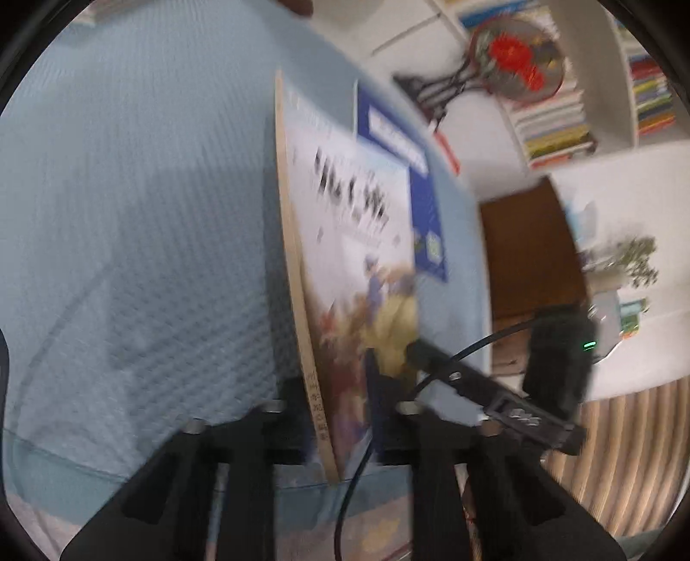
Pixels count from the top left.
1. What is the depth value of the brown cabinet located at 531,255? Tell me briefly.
About 52.3 cm.
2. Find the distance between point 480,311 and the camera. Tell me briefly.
40.1 cm or so.
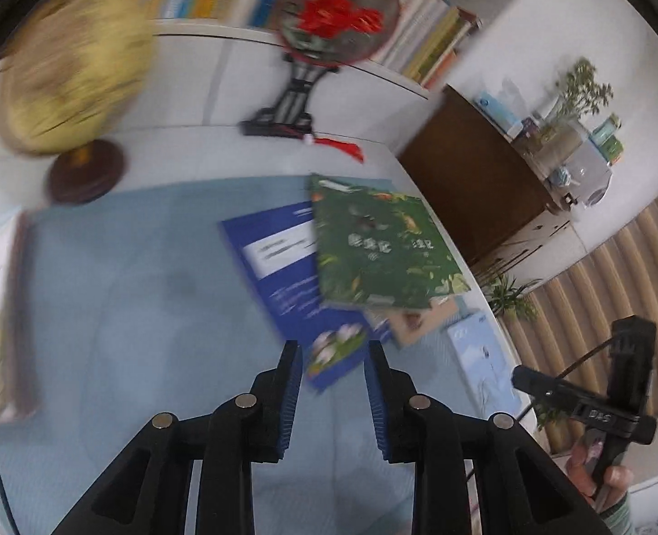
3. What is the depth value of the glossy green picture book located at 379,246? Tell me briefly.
About 40.7 cm.
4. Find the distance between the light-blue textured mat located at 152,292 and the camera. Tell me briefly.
24.5 cm or so.
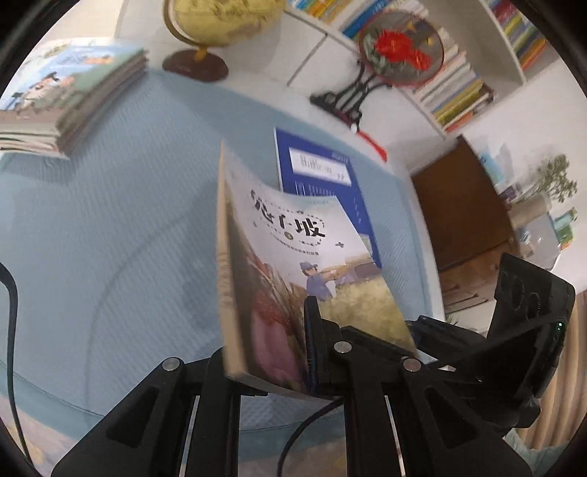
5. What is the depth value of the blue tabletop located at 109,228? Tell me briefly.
About 15.4 cm.
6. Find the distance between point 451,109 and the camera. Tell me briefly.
47.8 cm or so.
